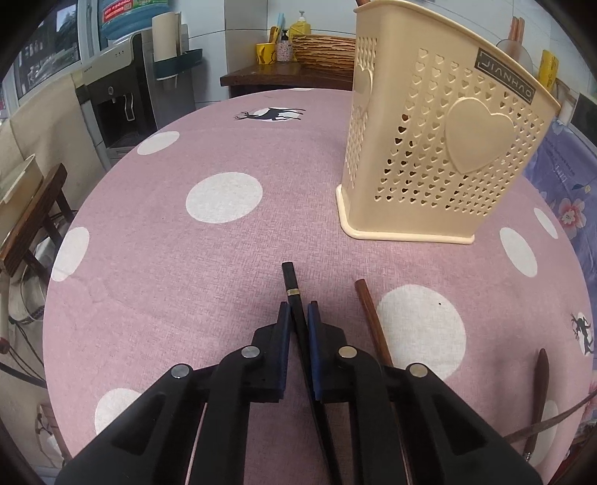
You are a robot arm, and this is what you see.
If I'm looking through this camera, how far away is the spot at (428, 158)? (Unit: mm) Around 107 millimeters.
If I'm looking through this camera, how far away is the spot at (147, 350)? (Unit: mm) Around 108 millimeters.
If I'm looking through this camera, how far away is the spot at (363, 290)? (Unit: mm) Around 134 millimeters.
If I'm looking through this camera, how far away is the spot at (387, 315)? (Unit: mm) Around 130 millimeters.
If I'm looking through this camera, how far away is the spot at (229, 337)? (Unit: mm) Around 119 millimeters.
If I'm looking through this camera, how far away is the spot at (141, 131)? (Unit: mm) Around 569 millimeters.
